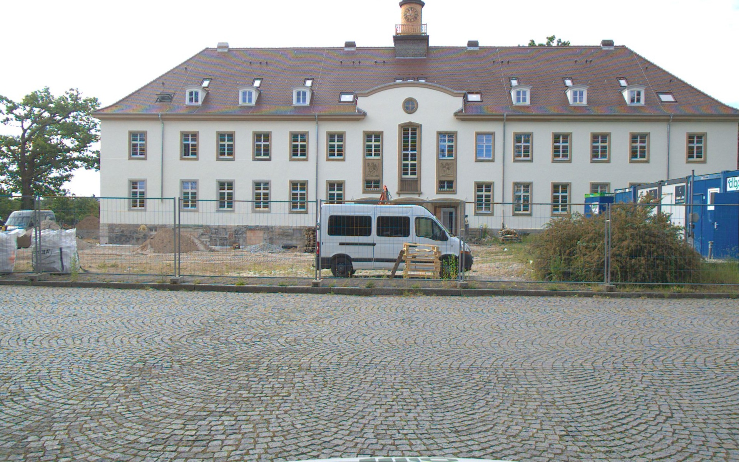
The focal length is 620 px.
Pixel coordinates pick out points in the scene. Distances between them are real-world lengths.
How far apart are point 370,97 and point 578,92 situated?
16.5 meters

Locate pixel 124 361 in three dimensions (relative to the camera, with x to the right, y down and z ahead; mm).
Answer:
(-2761, 1402, 6832)

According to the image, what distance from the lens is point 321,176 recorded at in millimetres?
49475

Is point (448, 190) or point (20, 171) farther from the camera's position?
point (20, 171)

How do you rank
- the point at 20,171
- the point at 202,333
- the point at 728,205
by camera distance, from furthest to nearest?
the point at 20,171 → the point at 728,205 → the point at 202,333

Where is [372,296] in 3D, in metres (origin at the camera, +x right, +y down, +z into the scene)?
(-0.07, 1.50, 14.09)

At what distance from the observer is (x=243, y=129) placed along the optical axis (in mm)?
49840

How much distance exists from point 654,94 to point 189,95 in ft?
124

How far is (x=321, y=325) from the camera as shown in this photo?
9130mm

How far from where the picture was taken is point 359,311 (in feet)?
35.2

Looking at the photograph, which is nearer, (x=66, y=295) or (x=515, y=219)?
(x=66, y=295)

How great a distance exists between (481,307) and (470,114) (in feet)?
125

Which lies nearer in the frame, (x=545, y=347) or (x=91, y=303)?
(x=545, y=347)

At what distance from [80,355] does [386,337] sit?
3.72m

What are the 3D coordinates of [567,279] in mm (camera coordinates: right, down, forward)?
(4989, 1290, 16120)

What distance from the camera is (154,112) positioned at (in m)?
49.9

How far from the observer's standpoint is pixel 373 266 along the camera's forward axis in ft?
68.0

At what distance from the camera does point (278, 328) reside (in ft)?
29.4

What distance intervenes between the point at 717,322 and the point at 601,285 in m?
5.08

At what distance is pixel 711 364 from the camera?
6884mm

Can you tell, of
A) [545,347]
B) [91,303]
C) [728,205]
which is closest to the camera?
[545,347]

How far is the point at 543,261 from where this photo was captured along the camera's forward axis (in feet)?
58.6

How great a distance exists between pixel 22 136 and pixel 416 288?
76.2m
